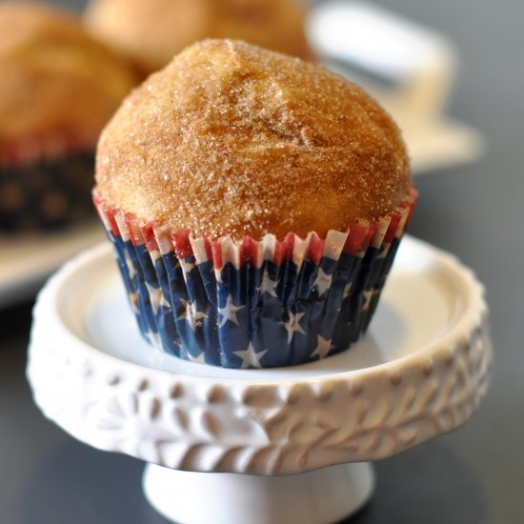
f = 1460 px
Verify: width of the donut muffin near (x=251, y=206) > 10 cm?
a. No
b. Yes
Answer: a. No
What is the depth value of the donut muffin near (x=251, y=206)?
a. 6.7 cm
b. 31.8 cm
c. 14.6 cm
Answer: b. 31.8 cm
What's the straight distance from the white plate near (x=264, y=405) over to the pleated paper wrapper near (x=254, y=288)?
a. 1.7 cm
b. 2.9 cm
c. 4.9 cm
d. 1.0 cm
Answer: b. 2.9 cm
